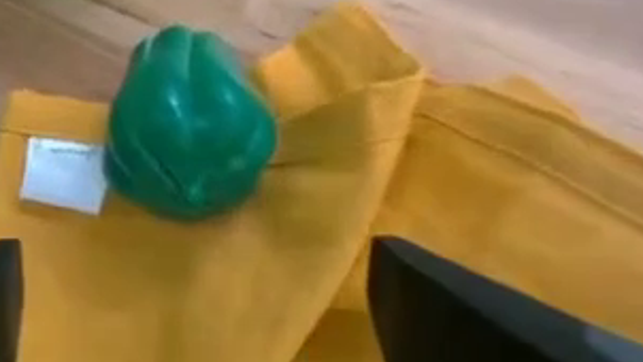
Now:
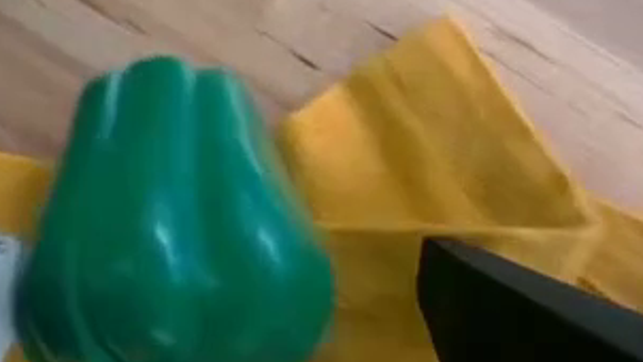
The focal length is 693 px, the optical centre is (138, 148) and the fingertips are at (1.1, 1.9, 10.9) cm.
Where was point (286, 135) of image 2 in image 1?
[258, 73]
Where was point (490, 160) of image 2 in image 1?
[378, 66]
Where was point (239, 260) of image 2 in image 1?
[214, 107]
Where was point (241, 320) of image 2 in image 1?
[218, 134]
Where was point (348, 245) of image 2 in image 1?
[297, 124]
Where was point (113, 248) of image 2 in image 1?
[148, 109]
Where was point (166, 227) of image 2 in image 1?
[174, 97]
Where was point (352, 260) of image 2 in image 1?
[300, 131]
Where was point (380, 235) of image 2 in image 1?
[312, 112]
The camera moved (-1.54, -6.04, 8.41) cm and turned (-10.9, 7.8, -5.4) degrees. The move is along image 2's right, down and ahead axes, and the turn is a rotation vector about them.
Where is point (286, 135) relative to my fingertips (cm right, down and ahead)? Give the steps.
In image 1: (258, 73)
Lens distortion: small
Without the rotation = (258, 73) rotated by (10.9, -7.8, 5.4) degrees = (178, -55)
Shift in y = -55 − 135 = -190 px
Pixels from centre = -55 − 148 = -203 px
Depth = (focal length × move down − pixels from centre × move ahead) / shift = (693 × (-6.04) − (-203) × 8.41) / (-190) = (-4185.72 − (-1707.23)) / (-190) = -2478.49 / (-190) = 13.0 cm
Right of the camera = (x − centre x) × depth / focal length = (286 − 138) × 13.0 / 693 = 2.8 cm
Down from the camera = (y − centre y) × depth / focal length = (135 − 148) × 13.0 / 693 = -0.2 cm
From the fingertips = (right, down, depth) − fingertips = (2.8, -0.2, 13.0) − (1.1, 1.9, 10.9) = (1.7, -2.1, 2.1) cm
Would closing now pinch that exact spot? no
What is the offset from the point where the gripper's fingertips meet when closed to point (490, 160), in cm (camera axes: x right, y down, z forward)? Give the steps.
In image 1: (378, 66)
Lens distortion: small
Without the rotation = (378, 66) rotated by (10.9, -7.8, 5.4) degrees = (296, -48)
Shift in y = -48 − 160 = -208 px
Pixels from centre = -48 − 148 = -196 px
Depth = (focal length × move down − pixels from centre × move ahead) / shift = (693 × (-6.04) − (-196) × 8.41) / (-208) = (-4185.72 − (-1648.36)) / (-208) = -2537.36 / (-208) = 12.2 cm
Right of the camera = (x − centre x) × depth / focal length = (490 − 138) × 12.2 / 693 = 6.2 cm
Down from the camera = (y − centre y) × depth / focal length = (160 − 148) × 12.2 / 693 = 0.2 cm
From the fingertips = (right, down, depth) − fingertips = (6.2, 0.2, 12.2) − (1.1, 1.9, 10.9) = (5.1, -1.7, 1.3) cm
Would closing now pinch that exact spot? no
